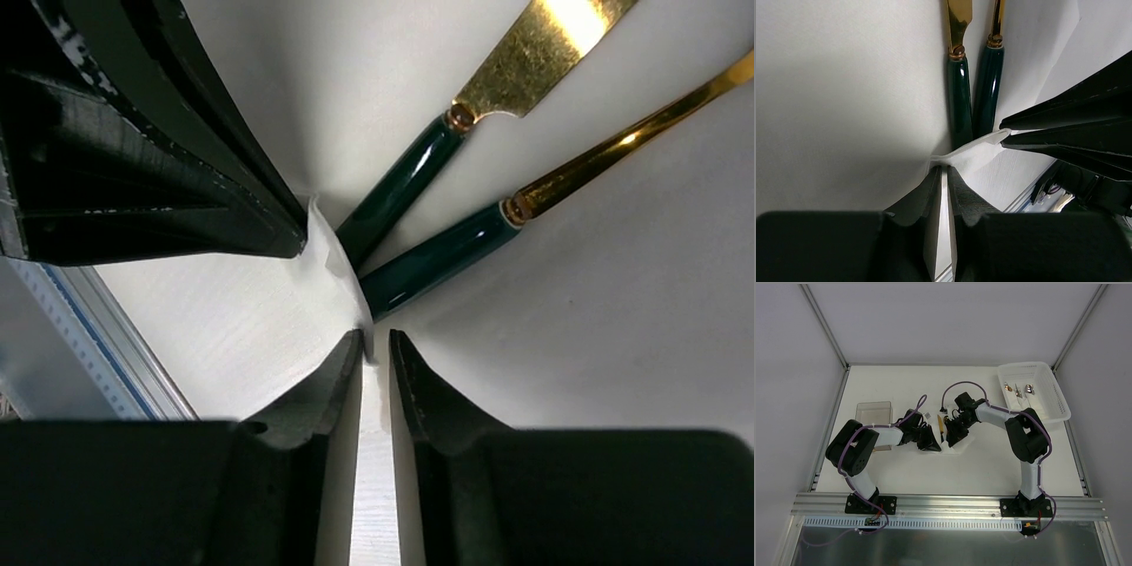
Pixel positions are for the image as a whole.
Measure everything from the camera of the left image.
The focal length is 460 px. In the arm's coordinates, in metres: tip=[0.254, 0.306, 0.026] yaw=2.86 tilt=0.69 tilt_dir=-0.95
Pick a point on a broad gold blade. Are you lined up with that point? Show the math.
Broad gold blade: pixel (542, 48)
Where the gripper would land, going straight down: (397, 322)
Error right in the picture ~ 0.039 m
Error up in the picture ~ 0.085 m
Picture right, in the arm's axes = (cos(yaw), sin(yaw)) = (cos(2.86), sin(2.86)) = (-0.961, 0.278)
Picture up, in the arm's axes = (-sin(yaw), cos(yaw)) = (-0.278, -0.961)
Move = error right * picture right + error up * picture up = 0.039 * (-0.961, 0.278) + 0.085 * (-0.278, -0.961) = (-0.061, -0.071) m
Target = tip + move = (0.254, 0.306) + (-0.061, -0.071) = (0.193, 0.235) m
Length of the move = sqrt((-0.061)**2 + (-0.071)**2) = 0.094 m
Lined up (within 0.02 m)? 0.094 >= 0.02, so no
